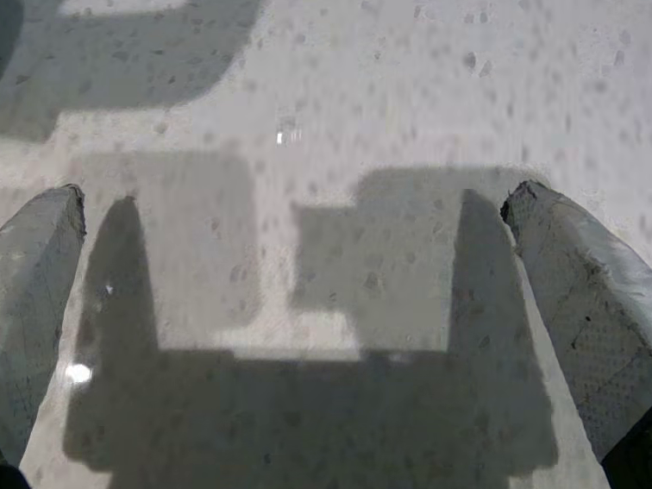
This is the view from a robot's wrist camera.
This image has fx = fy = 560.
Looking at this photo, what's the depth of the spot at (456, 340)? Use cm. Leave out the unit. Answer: 15.0
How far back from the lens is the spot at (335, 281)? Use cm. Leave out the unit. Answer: 15.3
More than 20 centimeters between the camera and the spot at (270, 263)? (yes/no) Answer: No
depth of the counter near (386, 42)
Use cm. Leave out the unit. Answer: 17.8
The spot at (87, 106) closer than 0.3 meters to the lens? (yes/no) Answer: Yes
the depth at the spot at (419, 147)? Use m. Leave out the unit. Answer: 0.167
